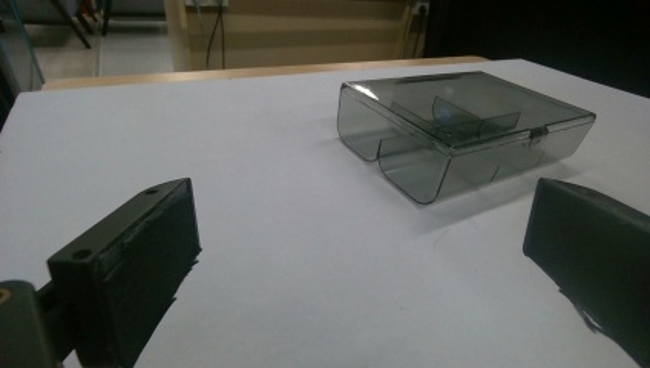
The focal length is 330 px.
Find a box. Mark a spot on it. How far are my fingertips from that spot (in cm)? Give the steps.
Where the fingertips would meet: at (354, 190), depth ≈ 11.2 cm
Box: at (462, 129), depth ≈ 22.9 cm
Ahead = object depth - fingertip depth = 22.9 - 11.2 = 11.7 cm
Right of the fingertips ≈ 8.5 cm
Down from the fingertips ≈ -4.0 cm
Total distance = sqrt(ahead^2 + right^2 + down^2) = sqrt(11.7^2 + 8.5^2 + (-4.0)^2) = 15.0 cm
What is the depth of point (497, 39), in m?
1.194
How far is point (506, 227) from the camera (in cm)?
22.3
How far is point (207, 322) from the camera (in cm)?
14.6
